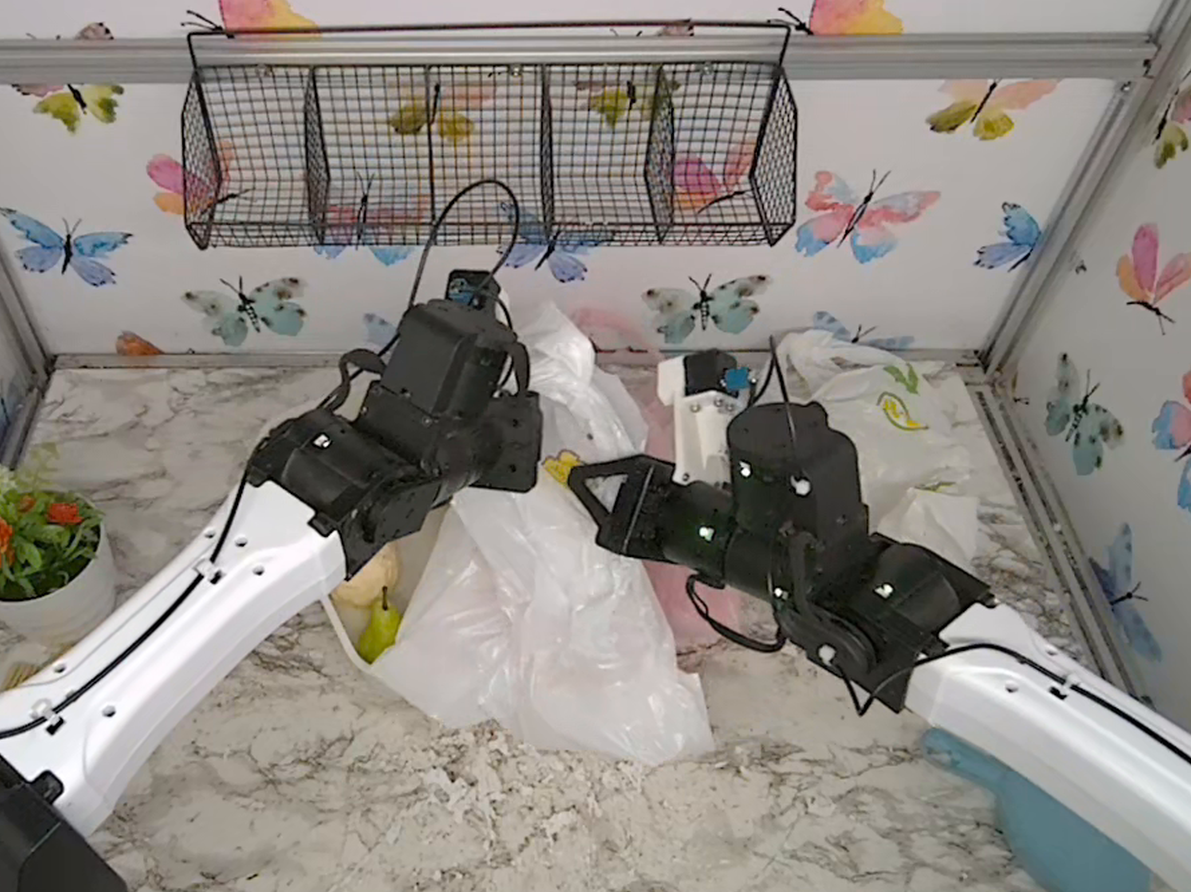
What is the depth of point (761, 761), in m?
0.917
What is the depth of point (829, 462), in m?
0.548
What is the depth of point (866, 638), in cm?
54.5
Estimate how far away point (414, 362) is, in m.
0.561
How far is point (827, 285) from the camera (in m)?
1.186
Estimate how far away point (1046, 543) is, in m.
1.086
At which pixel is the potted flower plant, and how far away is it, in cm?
(32, 564), 85.4 cm
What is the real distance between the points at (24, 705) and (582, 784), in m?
0.573
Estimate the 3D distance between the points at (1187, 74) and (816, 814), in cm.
76.8
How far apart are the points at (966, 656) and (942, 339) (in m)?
0.861
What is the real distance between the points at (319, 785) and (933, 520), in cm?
60.3
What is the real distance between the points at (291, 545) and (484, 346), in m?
0.159
